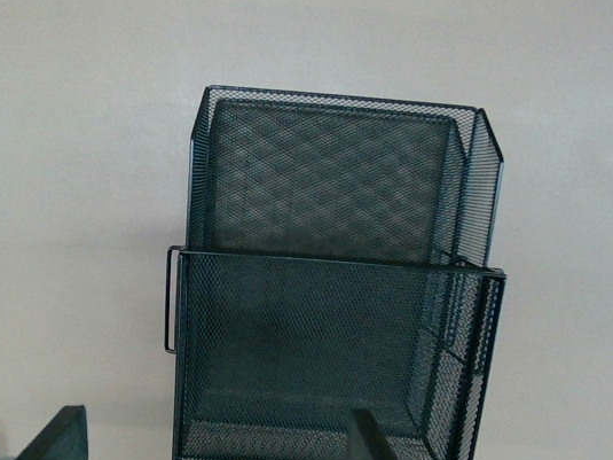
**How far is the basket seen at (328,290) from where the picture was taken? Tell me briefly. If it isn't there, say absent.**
The range from the camera to the basket seen at (328,290) is 0.484 metres.

